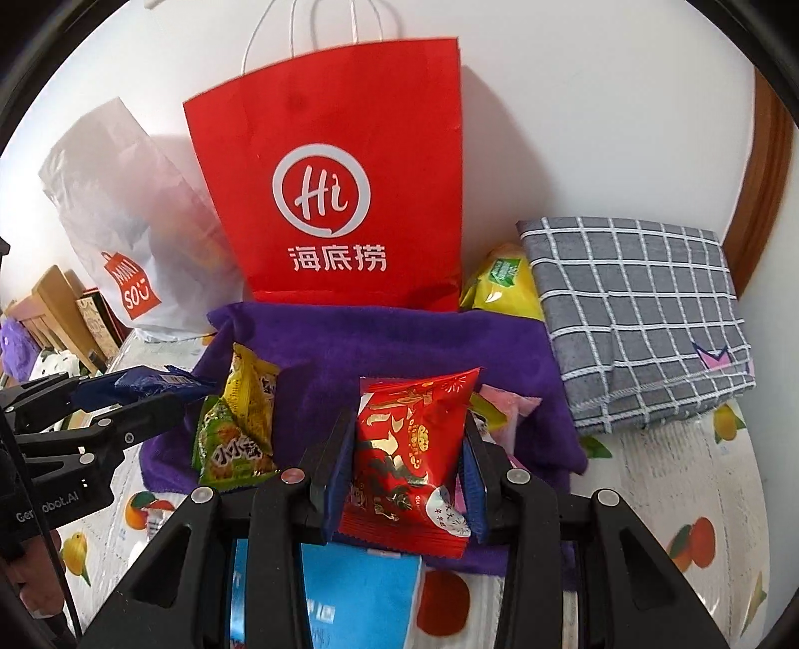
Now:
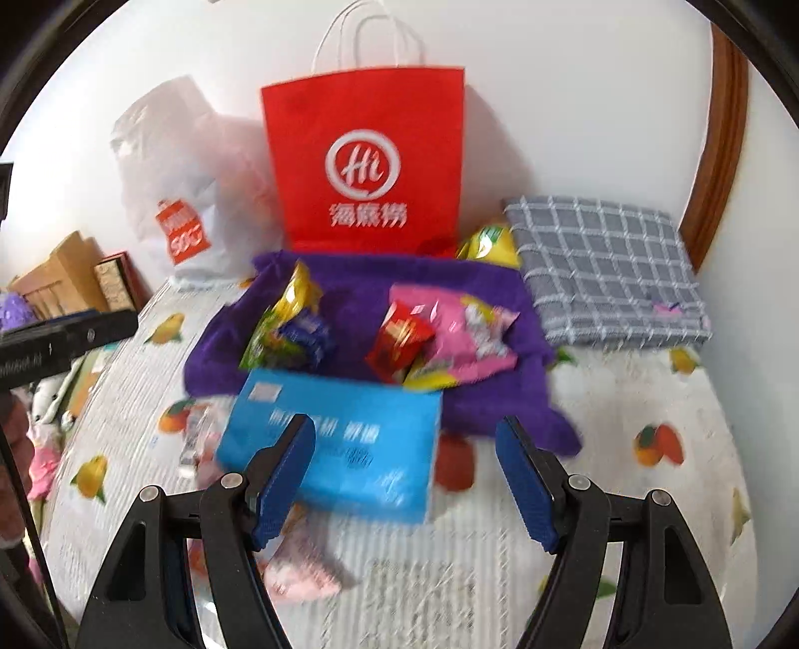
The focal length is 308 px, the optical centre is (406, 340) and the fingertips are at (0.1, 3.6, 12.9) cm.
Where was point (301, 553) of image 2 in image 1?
out of view
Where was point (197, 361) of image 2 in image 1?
[149, 454]
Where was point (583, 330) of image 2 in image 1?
[624, 412]
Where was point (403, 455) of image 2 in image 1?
[369, 632]
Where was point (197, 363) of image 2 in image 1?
[147, 461]
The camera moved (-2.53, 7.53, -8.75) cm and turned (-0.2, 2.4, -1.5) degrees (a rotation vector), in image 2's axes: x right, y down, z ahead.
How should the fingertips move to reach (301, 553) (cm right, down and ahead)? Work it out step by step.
Match in image 1: out of view, so can't triangulate
Depth ≈ 16.9 cm
Right of the camera ≈ -7.4 cm
Down from the camera ≈ 14.9 cm
Offset = (right, down, depth) − fingertips = (-7.4, 14.9, 16.9) − (0.1, 3.6, 12.9) = (-7.5, 11.3, 4.0) cm
If I closed now, would that point be between the fingertips? no
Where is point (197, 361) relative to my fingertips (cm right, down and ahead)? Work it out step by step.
Match in image 1: (149, 454)
Lens distortion: too large to triangulate
Depth ≈ 26.2 cm
Right of the camera ≈ -21.3 cm
Down from the camera ≈ 2.1 cm
Offset = (right, down, depth) − fingertips = (-21.3, 2.1, 26.2) − (0.1, 3.6, 12.9) = (-21.4, -1.5, 13.3) cm
If I closed now, would that point be between the fingertips? no
